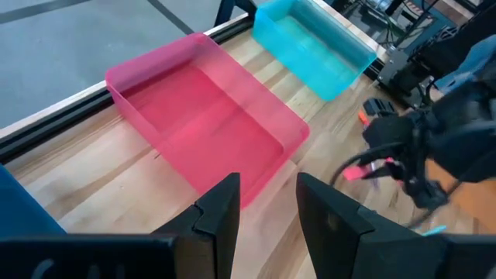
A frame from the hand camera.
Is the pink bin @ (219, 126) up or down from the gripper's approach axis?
You'd move down.
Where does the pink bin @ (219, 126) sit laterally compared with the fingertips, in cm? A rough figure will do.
For the pink bin @ (219, 126): 6 centimetres left.
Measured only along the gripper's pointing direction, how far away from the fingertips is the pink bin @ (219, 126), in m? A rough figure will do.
I'd say 0.31 metres.
